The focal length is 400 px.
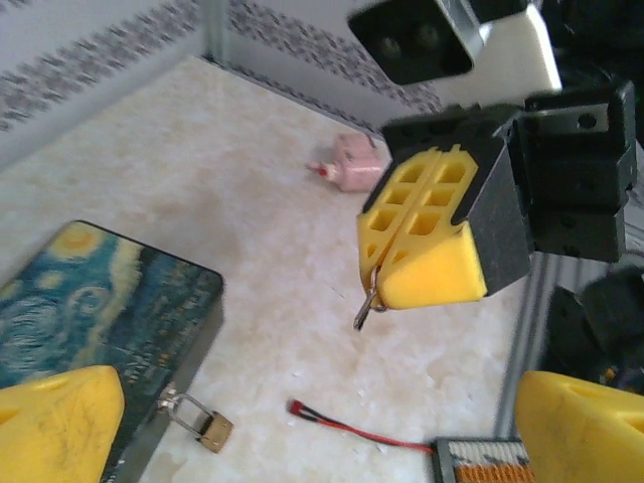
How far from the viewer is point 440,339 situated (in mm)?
485

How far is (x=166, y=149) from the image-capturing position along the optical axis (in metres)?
0.612

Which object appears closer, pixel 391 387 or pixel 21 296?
pixel 21 296

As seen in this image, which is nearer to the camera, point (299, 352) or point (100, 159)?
point (299, 352)

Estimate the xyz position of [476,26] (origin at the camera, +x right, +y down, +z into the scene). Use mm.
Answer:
(58, -78, 140)

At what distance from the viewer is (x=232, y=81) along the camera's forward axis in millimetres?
748

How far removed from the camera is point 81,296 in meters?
0.360

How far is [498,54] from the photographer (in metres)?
0.156

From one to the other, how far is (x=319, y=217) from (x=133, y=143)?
31.3cm

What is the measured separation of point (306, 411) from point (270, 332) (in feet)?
0.319

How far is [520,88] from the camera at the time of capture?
16.3cm

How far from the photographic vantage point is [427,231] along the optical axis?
0.150 m

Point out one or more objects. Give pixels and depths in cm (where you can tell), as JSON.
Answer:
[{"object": "painted tin box", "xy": [96, 322], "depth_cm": 34.8}, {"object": "small brass padlock", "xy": [212, 430], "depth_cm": 36.8}, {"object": "red-and-black wire", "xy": [352, 430]}, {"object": "thin silvery key", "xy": [364, 309]}]

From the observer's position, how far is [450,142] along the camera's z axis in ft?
0.523

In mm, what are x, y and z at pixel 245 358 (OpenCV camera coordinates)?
(-78, 126, 436)

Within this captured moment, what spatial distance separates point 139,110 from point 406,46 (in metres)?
0.621

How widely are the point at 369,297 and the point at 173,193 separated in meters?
0.477

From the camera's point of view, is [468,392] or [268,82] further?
[268,82]
